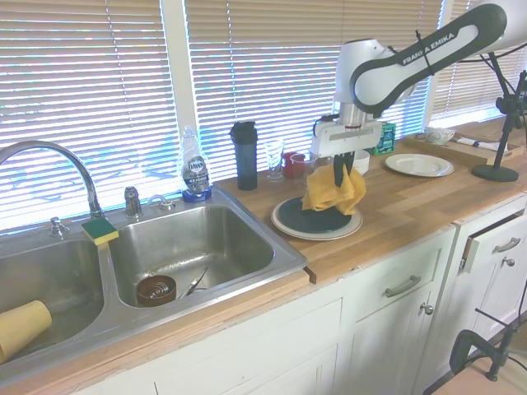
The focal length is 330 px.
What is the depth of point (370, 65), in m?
0.609
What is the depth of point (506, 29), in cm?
50.8
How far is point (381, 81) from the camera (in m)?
0.598
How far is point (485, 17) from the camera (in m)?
0.503
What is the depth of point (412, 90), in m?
0.679
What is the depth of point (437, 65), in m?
0.552
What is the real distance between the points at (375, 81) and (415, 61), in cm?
7.1
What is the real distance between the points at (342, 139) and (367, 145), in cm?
8.9
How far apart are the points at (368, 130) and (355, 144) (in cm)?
5.0
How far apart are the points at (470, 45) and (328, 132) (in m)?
0.313
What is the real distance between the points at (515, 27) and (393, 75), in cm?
18.2
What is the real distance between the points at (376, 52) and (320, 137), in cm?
20.8
